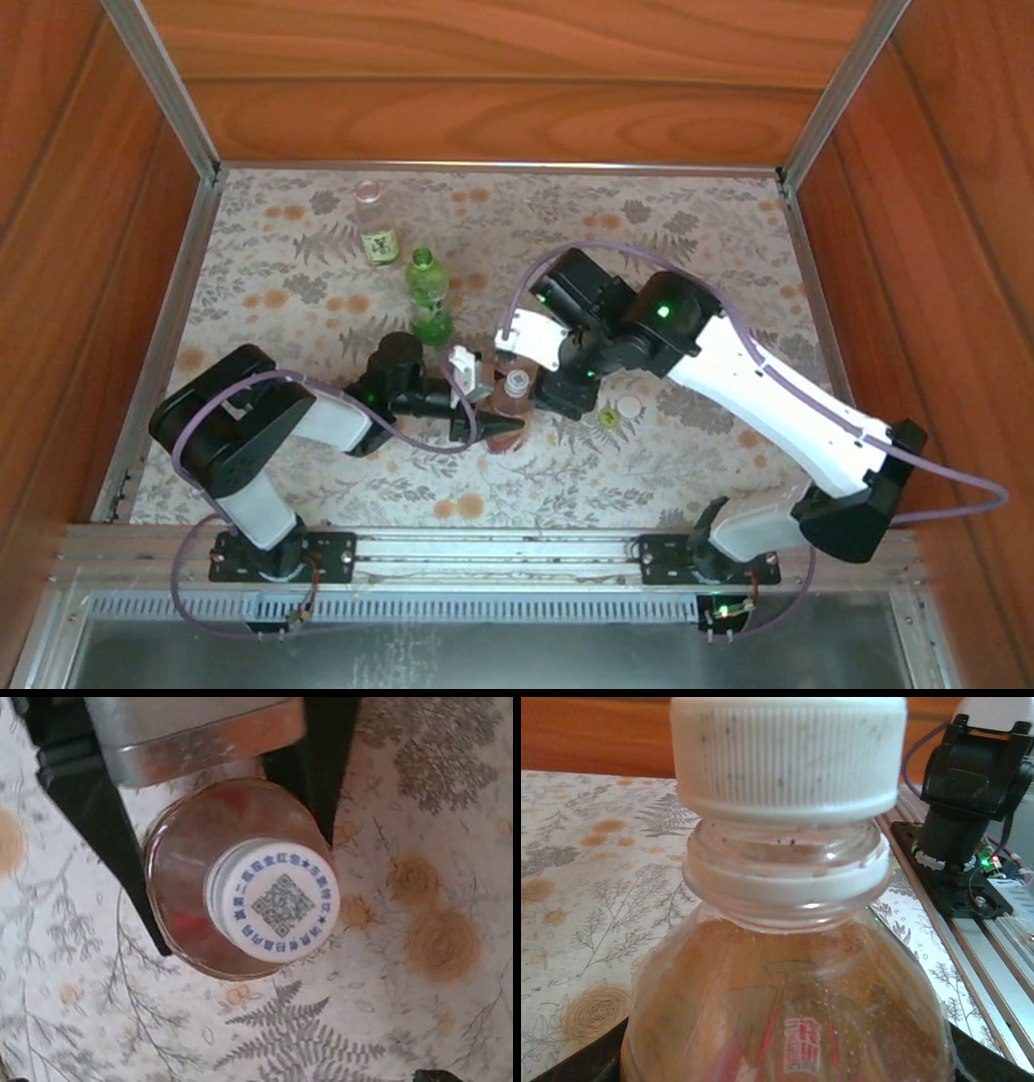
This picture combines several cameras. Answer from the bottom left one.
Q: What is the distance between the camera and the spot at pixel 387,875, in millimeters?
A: Approx. 336 millimeters.
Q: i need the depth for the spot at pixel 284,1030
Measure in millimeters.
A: Approx. 330 millimeters.
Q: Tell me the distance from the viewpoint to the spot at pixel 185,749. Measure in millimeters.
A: Approx. 112 millimeters.
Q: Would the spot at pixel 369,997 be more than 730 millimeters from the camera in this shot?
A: Nope.
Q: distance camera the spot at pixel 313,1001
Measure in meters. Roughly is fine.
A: Approx. 0.33 meters.
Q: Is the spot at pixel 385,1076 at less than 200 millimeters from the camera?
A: Nope.
